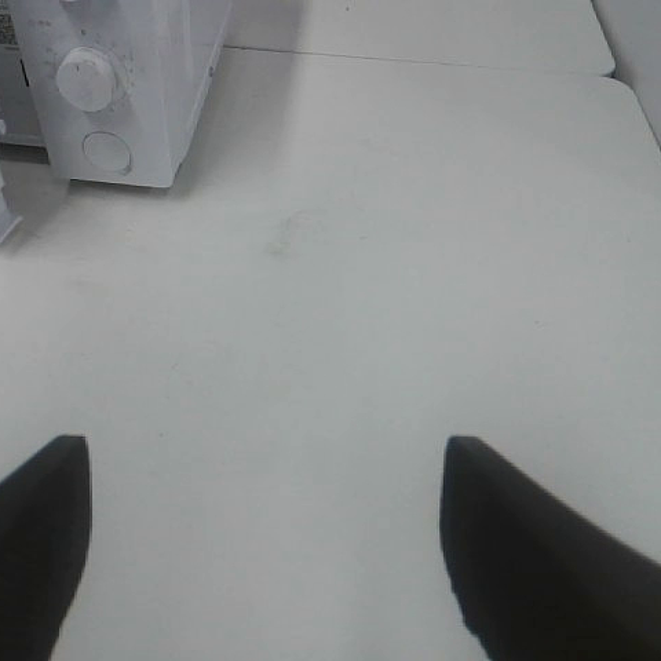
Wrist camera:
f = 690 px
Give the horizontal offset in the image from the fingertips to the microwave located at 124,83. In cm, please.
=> 8.8 cm left to line up with the microwave located at 124,83.
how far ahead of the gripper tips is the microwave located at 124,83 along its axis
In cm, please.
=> Estimated 38.2 cm.
